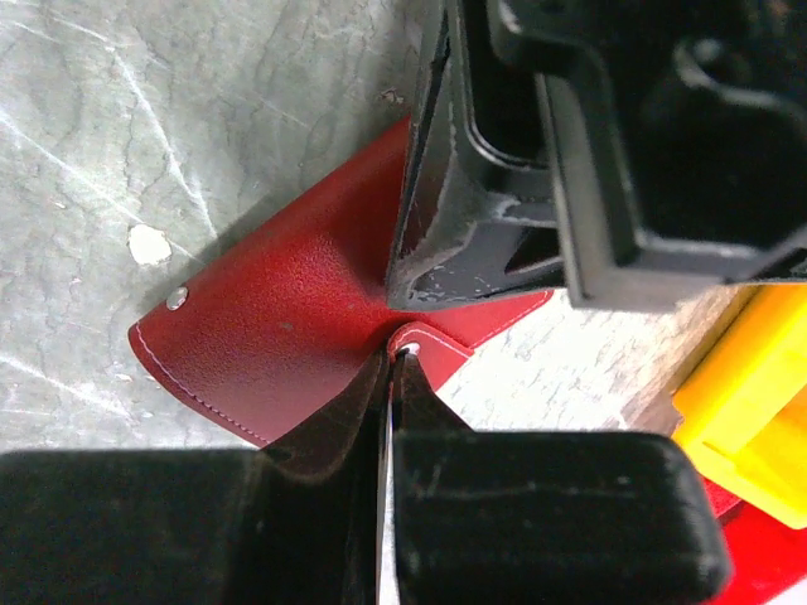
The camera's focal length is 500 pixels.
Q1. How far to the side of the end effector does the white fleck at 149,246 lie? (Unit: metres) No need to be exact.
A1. For the white fleck at 149,246: 0.06m to the left.

